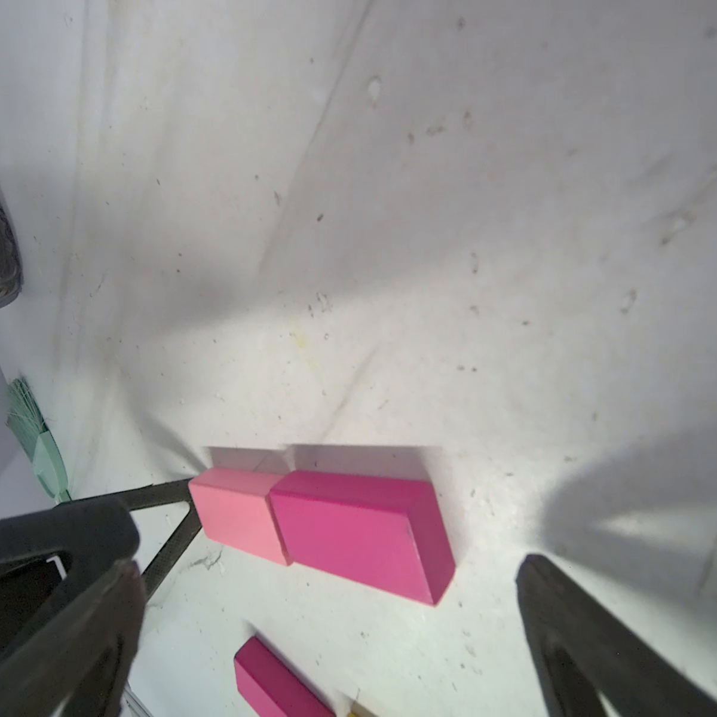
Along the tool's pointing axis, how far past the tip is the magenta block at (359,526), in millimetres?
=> 23 mm.
